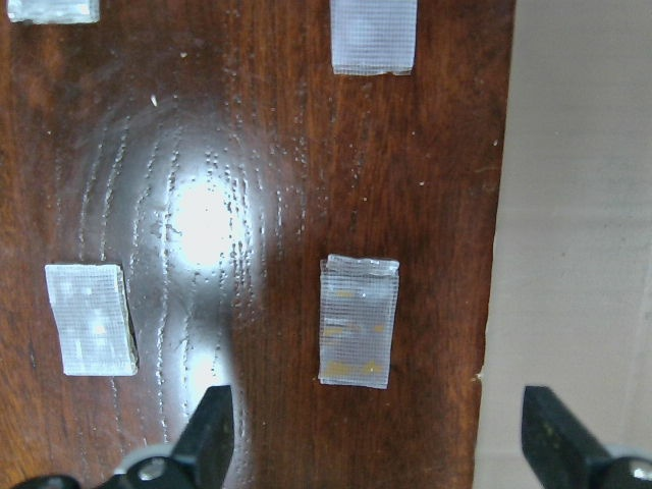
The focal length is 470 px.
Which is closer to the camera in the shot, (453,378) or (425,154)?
(425,154)

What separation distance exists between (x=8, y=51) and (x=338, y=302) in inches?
6.58

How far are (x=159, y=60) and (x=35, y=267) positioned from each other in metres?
0.105

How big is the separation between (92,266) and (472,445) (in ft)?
0.632

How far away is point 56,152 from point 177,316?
0.085 metres

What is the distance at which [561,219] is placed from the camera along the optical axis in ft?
1.334

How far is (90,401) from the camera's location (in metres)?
0.221

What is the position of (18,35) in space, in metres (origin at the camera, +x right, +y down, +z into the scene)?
(-0.122, -0.083, 0.184)

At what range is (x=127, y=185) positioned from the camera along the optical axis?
198mm

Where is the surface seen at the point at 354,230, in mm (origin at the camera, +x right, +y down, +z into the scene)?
(11, -7, 202)

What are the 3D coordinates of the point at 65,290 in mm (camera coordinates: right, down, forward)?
(-114, 19, 204)

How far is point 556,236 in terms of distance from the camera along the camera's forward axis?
41.0 centimetres

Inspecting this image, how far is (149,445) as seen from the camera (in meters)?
0.227

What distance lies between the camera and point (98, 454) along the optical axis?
228 mm

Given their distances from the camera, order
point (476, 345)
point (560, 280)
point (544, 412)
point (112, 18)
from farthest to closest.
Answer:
point (560, 280)
point (476, 345)
point (112, 18)
point (544, 412)

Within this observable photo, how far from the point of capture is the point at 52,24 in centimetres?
18.3

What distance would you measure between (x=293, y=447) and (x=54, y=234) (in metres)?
0.145

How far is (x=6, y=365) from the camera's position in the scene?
21.7 cm

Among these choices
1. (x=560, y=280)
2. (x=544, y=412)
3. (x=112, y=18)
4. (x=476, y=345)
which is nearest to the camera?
(x=544, y=412)

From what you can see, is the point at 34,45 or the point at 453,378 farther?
the point at 453,378

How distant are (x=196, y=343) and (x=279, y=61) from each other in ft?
0.418

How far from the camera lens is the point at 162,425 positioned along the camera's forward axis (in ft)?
0.736

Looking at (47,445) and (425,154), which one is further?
(47,445)
